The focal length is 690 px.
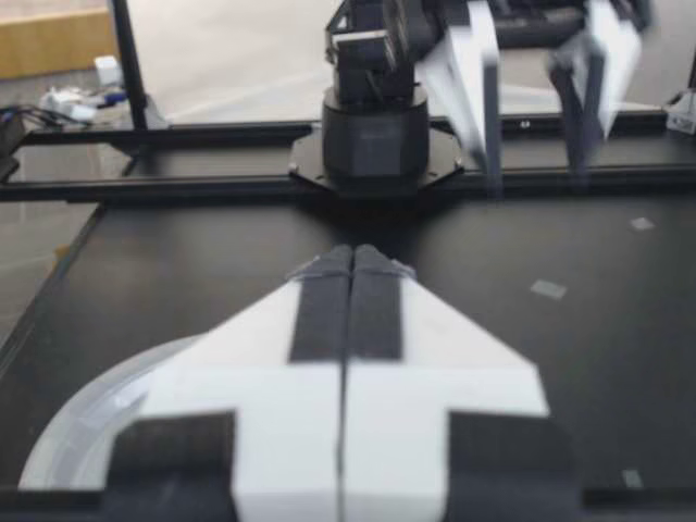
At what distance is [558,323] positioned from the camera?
0.572 meters

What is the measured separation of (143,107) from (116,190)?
17.8cm

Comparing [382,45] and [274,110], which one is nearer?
[382,45]

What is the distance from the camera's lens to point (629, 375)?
51.5 centimetres

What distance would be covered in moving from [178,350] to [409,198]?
13.39 inches

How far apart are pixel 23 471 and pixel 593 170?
637 millimetres

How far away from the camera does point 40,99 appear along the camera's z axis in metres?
3.257

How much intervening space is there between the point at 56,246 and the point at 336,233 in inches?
61.83

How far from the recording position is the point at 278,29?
3.280ft

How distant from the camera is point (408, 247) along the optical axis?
68.3cm

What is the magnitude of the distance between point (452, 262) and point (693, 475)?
0.938 ft

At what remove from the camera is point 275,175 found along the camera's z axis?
79.8cm

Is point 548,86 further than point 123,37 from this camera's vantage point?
Yes

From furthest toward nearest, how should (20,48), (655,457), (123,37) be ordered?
(20,48), (123,37), (655,457)

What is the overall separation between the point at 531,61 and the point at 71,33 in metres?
3.229

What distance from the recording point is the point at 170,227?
73.6cm

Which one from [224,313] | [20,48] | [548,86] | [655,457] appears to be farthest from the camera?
[20,48]

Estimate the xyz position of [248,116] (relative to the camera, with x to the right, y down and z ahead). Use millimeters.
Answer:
(-142, -228, 1024)

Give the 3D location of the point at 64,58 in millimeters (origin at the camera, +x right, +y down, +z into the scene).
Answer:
(-1480, -1127, 3656)

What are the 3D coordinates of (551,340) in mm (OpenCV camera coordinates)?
(165, 56, 553)

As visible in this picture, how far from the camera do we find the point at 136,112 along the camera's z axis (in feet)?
3.010

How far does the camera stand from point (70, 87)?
10.748ft
